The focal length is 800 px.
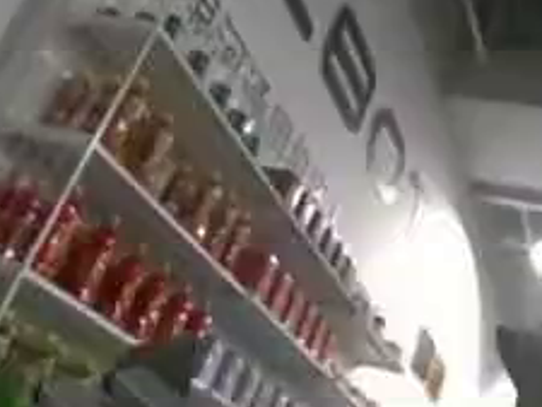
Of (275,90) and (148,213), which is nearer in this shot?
(148,213)

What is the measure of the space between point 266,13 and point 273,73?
26.5cm

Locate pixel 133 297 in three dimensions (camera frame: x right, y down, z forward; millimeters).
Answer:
(-378, 258, 2263)

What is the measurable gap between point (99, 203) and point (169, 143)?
0.258m

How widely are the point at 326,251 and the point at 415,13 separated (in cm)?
188.5

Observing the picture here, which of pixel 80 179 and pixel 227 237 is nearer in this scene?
pixel 80 179

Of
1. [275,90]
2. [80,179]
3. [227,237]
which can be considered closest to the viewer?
[80,179]

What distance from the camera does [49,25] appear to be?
6.868 ft

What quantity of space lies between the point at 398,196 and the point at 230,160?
99.07 inches

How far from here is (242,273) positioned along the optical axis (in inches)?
111.32

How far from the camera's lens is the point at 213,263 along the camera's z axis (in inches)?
96.10

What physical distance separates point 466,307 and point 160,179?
520.5 centimetres

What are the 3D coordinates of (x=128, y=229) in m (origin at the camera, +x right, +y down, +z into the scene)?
(-0.392, 0.071, 2.256)

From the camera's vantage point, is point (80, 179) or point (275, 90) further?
point (275, 90)

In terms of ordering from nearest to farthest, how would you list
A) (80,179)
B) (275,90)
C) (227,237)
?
(80,179) < (227,237) < (275,90)

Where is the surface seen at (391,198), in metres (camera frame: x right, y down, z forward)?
(0.731, -0.033, 4.794)

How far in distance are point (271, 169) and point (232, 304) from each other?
56.3cm

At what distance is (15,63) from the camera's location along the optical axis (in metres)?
2.063

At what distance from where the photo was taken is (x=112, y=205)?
2140 mm

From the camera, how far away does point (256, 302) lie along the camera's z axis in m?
2.717

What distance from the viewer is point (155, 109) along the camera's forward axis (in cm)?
224.8

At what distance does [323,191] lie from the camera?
3.929m

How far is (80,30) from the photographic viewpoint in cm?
208.9
